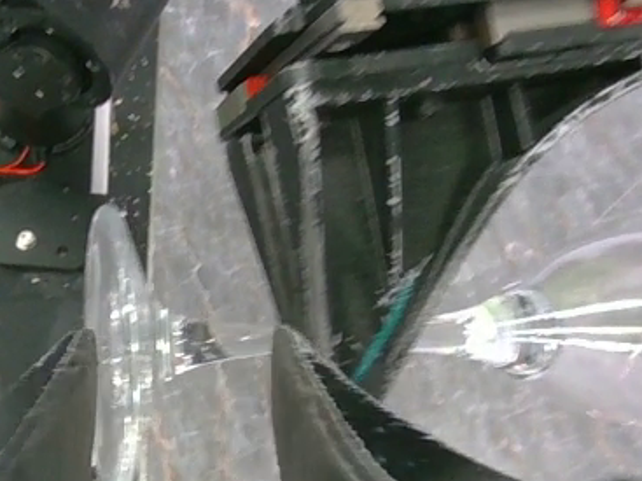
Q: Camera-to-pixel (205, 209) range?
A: Approximately 46.1 cm.
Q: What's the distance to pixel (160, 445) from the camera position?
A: The camera is 39.8 cm from pixel (160, 445).
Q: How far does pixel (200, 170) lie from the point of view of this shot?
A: Maybe 47.0 cm.
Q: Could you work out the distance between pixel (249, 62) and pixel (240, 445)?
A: Looks like 27.7 cm.
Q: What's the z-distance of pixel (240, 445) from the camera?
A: Depth: 41.5 cm.
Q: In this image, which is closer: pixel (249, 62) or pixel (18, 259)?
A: Pixel (249, 62) is in front.
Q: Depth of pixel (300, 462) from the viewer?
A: It's 10.8 cm away.
